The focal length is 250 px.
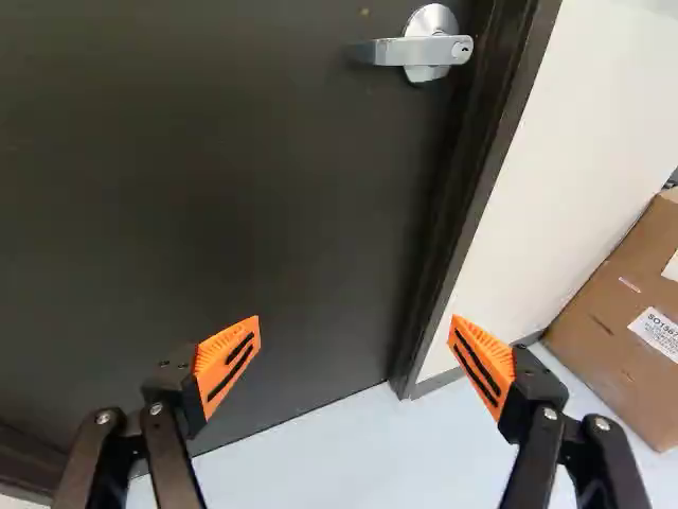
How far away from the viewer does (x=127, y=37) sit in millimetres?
234

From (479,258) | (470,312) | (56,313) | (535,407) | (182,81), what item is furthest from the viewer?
(470,312)

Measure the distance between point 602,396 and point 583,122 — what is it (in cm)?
101.5

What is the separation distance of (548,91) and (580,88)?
6.5cm

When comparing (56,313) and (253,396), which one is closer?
(56,313)

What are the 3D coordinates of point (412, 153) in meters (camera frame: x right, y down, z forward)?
(0.107, -0.185, 0.415)

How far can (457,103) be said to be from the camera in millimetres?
379

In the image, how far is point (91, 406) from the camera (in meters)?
0.495

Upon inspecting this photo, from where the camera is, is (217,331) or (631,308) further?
(631,308)

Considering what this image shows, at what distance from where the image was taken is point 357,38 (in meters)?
0.299

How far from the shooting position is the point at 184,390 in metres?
0.111

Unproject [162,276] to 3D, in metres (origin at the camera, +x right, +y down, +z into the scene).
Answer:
(-0.288, 0.017, 0.390)

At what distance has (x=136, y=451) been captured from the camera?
10.4cm

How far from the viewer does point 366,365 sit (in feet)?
2.652

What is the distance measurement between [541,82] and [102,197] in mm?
594

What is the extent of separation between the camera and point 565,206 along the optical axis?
0.532 m

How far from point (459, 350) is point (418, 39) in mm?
313

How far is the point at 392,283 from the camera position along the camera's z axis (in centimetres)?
60.0

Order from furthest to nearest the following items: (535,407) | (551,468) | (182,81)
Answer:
(182,81), (535,407), (551,468)

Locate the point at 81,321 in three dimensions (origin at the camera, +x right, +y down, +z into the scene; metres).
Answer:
(-0.418, 0.089, 0.386)

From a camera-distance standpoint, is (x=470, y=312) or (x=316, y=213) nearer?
(x=316, y=213)

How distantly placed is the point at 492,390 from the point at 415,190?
0.394 metres

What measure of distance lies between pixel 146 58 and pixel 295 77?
0.150m
